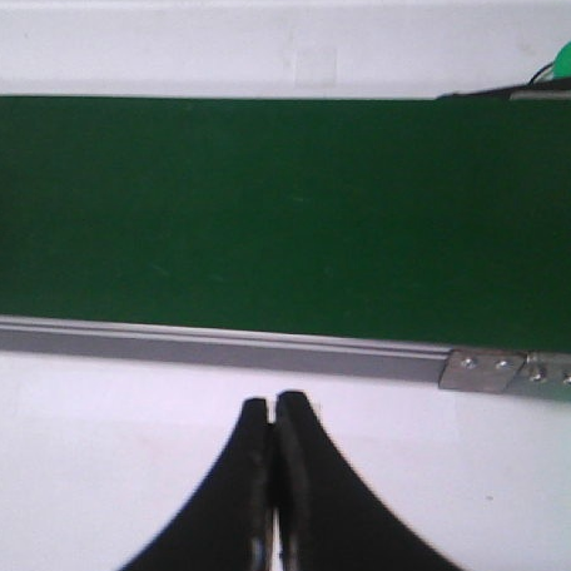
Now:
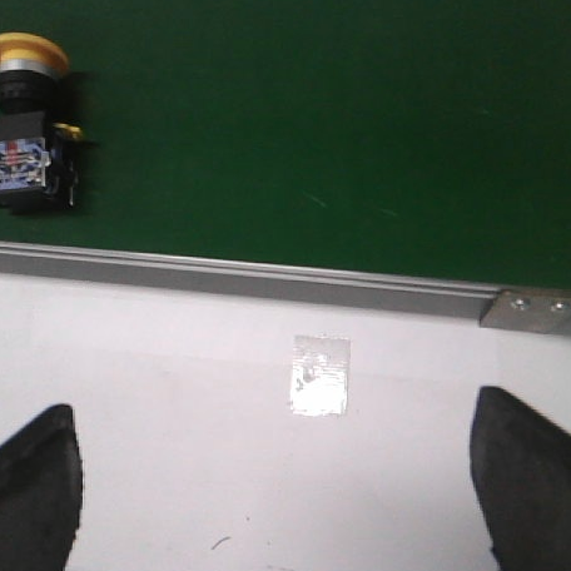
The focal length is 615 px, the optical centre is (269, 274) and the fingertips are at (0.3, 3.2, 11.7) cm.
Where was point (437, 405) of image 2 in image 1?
[410, 463]
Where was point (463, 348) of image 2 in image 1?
[427, 410]
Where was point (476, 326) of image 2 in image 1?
[436, 388]
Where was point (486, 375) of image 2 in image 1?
[449, 433]
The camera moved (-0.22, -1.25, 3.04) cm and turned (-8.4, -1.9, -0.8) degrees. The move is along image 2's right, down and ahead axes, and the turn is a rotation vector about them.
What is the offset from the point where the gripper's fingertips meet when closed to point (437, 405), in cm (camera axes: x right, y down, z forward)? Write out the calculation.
In image 1: (410, 463)
Lens distortion: small
With the camera's turn undone = (410, 463) rotated by (8.4, 1.9, 0.8) degrees = (425, 371)
Shift in y = 371 - 405 = -34 px
Pixels from centre = 371 - 274 = 97 px
Depth = (focal length * move down - pixels from centre * move ahead) / shift = (615 * (-1.25) - 97 * 3.04) / (-34) = (-768.75 - 294.88) / (-34) = -1063.63 / (-34) = 31.3 cm
Right of the camera = (x - centre x) * depth / focal length = (437 - 269) * 31.3 / 615 = 8.6 cm
Down from the camera = (y - centre y) * depth / focal length = (405 - 274) * 31.3 / 615 = 6.7 cm
From the fingertips = (right, down, depth) - fingertips = (8.6, 6.7, 31.3) - (0.3, 3.2, 11.7) = (8.3, 3.5, 19.6) cm
Is that point where the fingertips would close? no
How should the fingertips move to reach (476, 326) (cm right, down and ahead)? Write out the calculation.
In image 1: (436, 388)
Lens distortion: small
With the camera's turn undone = (436, 388) rotated by (8.4, 1.9, 0.8) degrees = (454, 300)
Shift in y = 300 - 326 = -26 px
Pixels from centre = 300 - 274 = 26 px
Depth = (focal length * move down - pixels from centre * move ahead) / shift = (615 * (-1.25) - 26 * 3.04) / (-26) = (-768.75 - 79.04) / (-26) = -847.79 / (-26) = 32.6 cm
Right of the camera = (x - centre x) * depth / focal length = (476 - 269) * 32.6 / 615 = 11.0 cm
Down from the camera = (y - centre y) * depth / focal length = (326 - 274) * 32.6 / 615 = 2.8 cm
From the fingertips = (right, down, depth) - fingertips = (11.0, 2.8, 32.6) - (0.3, 3.2, 11.7) = (10.7, -0.4, 20.9) cm
Is that point where the fingertips would close? no
